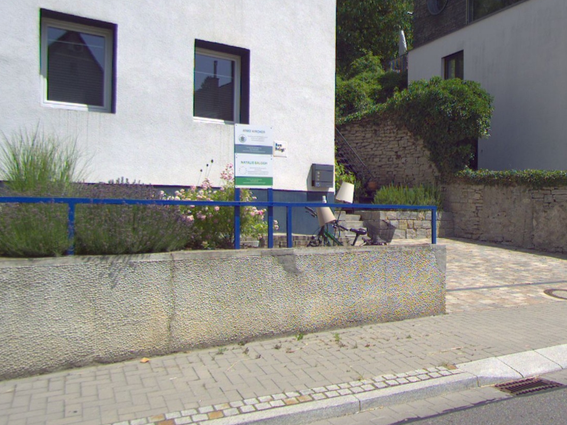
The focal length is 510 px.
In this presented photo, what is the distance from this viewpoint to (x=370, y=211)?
12.8 metres

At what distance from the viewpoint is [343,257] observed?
5515mm

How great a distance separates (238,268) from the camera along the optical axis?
4962 millimetres

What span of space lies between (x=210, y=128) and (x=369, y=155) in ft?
29.8

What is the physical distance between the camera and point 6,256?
4111 mm

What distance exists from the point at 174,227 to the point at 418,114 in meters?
10.5

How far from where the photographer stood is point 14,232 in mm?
4286

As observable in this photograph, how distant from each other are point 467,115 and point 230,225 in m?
9.99

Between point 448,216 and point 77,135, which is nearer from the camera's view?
point 77,135

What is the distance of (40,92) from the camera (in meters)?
7.01

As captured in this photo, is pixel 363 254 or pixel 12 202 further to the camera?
pixel 363 254

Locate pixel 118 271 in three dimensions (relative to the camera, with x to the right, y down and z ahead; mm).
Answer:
(-1326, 460, 4458)

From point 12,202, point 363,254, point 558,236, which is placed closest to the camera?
point 12,202

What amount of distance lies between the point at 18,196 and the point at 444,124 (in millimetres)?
11406

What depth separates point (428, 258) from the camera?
6.03 m

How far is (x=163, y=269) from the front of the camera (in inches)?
182

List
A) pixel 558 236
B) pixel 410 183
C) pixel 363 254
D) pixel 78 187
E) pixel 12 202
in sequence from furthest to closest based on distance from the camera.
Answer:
pixel 410 183 → pixel 558 236 → pixel 363 254 → pixel 78 187 → pixel 12 202

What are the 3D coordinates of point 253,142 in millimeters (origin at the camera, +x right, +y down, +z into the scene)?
(-281, -673, 5156)

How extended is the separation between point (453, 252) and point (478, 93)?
5.52 m

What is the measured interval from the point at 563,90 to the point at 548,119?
89 centimetres

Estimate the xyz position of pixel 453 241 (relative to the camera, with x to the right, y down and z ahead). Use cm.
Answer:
(419, 68, 1208)

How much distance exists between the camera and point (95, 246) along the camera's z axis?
450 centimetres

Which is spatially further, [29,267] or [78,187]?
[78,187]
